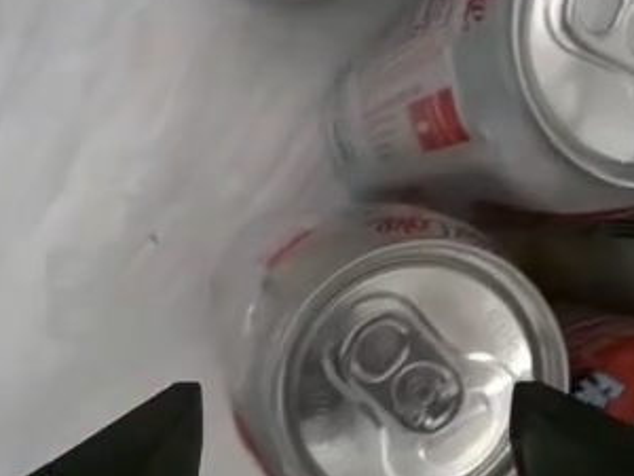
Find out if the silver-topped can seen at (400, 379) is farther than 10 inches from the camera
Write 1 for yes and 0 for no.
0

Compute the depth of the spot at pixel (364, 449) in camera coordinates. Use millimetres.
113 millimetres.

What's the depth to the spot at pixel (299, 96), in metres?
0.228 metres.

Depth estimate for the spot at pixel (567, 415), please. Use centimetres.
9.1 centimetres.

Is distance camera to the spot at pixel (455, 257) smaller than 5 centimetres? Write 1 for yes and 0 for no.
0

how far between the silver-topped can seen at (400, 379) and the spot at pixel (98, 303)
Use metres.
0.132 metres.

